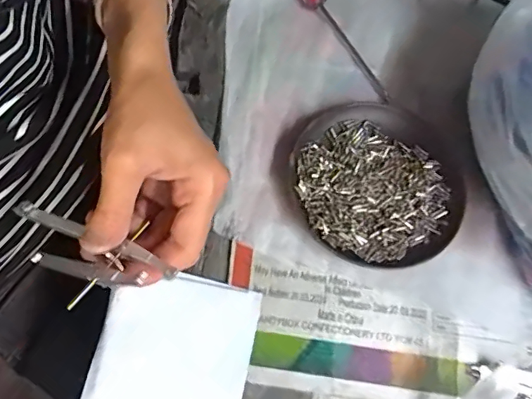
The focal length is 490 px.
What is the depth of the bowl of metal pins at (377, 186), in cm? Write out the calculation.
Opposite edges: (289, 185), (464, 185)
True size: about 12.4 cm
Size in pixels = 464 - 289 = 175 px
Depth = focal length * true size / size in pixels = 490 * 12.4 / 175 = 34.7 cm
